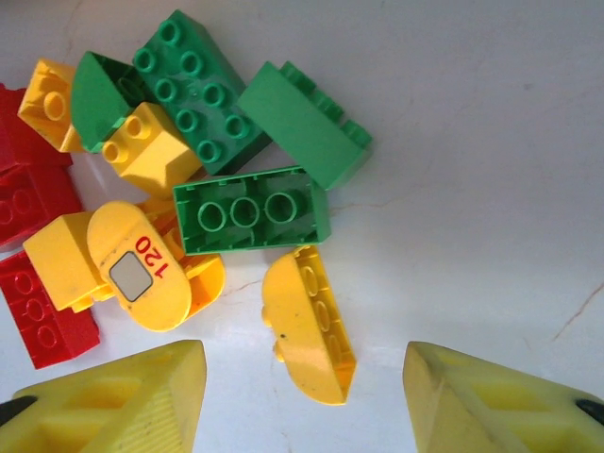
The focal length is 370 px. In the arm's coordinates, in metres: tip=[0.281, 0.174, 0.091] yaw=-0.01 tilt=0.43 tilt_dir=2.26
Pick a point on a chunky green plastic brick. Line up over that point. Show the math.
Chunky green plastic brick: at (276, 208)
Going straight down, the gripper lands at: (353, 278)
Error right in the image: about -0.029 m
Error up in the image: about 0.032 m
Image right, in the arm's axes = (cos(yaw), sin(yaw)) = (cos(-0.01), sin(-0.01)) = (1.000, -0.010)
Image up, in the arm's axes = (-sin(yaw), cos(yaw)) = (0.010, 1.000)
Move = error right * image right + error up * image up = -0.029 * (1.000, -0.010) + 0.032 * (0.010, 1.000) = (-0.029, 0.032) m
Goal = tip + move = (0.281, 0.174) + (-0.029, 0.032) = (0.252, 0.206) m
Length of the move = sqrt((-0.029)^2 + 0.032^2) = 0.043 m
Lined up before the move (within 0.02 m)? 0.043 >= 0.02, so no
